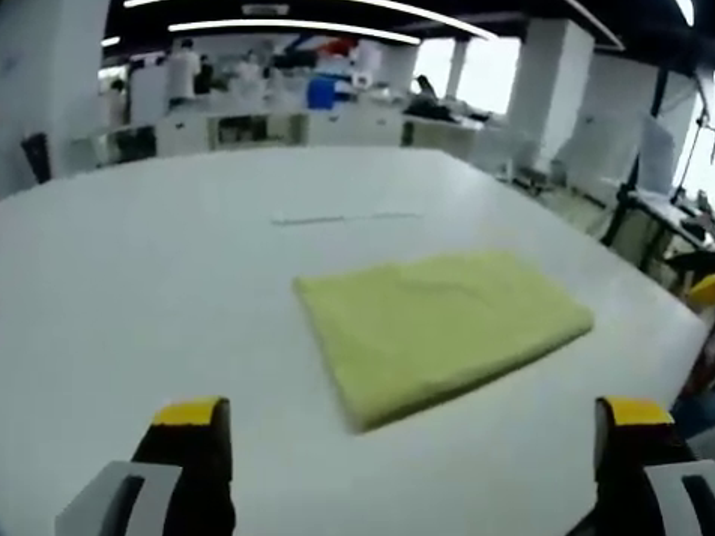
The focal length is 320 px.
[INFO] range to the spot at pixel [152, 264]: 413 millimetres
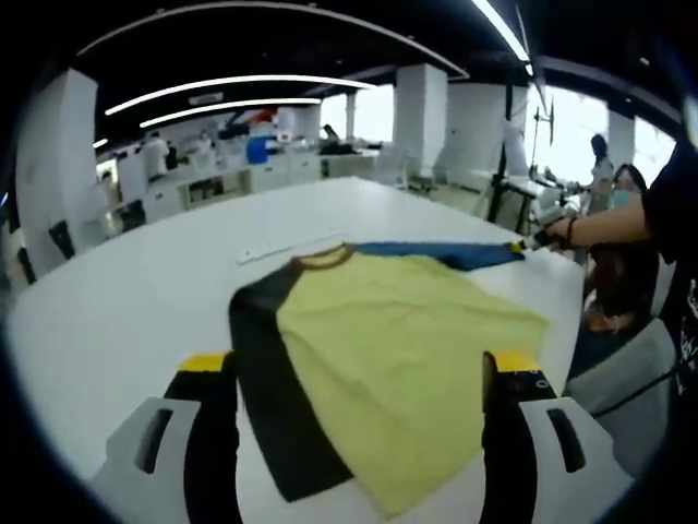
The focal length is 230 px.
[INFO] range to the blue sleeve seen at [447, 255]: 463 millimetres
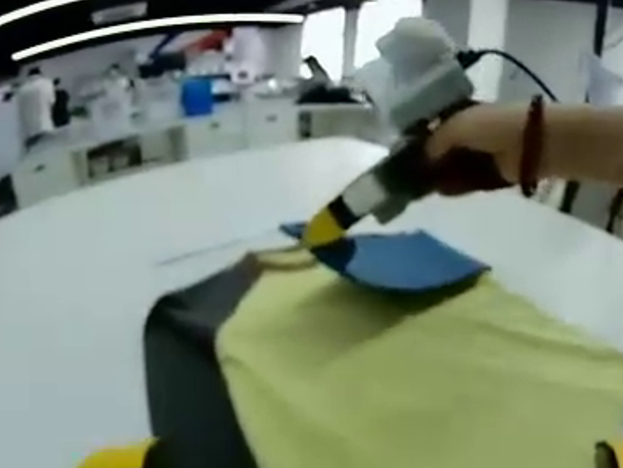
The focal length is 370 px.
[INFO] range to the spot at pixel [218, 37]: 5657 millimetres
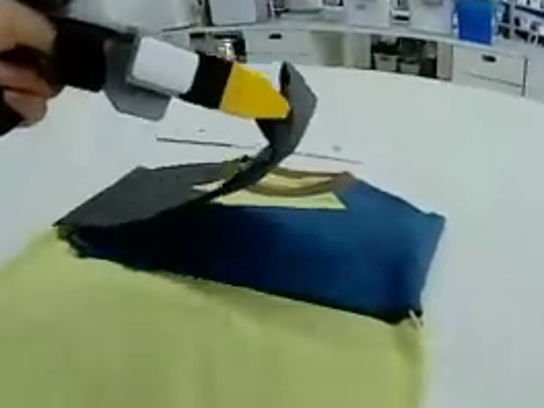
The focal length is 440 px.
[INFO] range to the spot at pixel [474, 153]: 554 millimetres
